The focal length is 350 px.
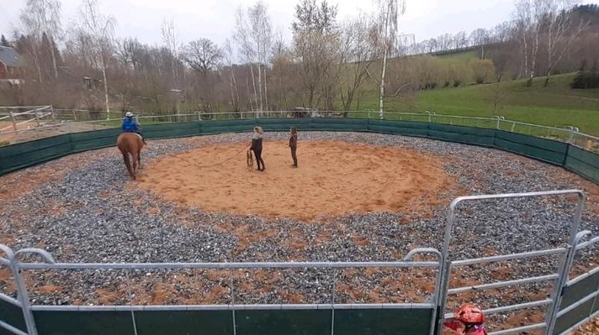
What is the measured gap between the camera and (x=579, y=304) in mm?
4684

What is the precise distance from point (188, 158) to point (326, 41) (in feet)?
56.2

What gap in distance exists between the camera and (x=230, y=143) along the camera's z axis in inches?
727

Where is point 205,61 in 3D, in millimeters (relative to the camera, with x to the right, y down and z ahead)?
(-9751, -10971, 36527)

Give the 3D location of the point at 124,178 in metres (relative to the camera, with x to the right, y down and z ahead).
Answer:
(-6.06, 0.39, 11.96)

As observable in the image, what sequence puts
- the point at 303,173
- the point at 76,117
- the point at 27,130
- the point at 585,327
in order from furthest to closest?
the point at 76,117 → the point at 27,130 → the point at 303,173 → the point at 585,327

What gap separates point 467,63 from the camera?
181ft

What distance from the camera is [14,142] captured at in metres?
16.0

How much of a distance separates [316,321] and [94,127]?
2339cm

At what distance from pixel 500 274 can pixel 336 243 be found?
3.03 meters

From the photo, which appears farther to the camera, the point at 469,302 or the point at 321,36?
the point at 321,36

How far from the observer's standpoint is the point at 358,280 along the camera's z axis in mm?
5934

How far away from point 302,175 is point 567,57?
159 ft

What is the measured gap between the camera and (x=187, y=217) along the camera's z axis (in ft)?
28.5

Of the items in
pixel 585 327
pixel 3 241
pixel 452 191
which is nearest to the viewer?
pixel 585 327

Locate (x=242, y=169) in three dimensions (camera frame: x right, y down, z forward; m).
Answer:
(-2.21, 0.08, 13.55)

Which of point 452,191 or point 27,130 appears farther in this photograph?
point 27,130

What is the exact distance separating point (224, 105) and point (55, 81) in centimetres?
1379

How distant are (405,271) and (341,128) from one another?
16.8 m

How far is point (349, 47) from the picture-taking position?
27917 mm

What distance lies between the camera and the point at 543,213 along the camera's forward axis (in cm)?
889

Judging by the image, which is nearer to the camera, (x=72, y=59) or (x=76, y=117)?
(x=76, y=117)

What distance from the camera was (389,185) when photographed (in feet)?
37.6
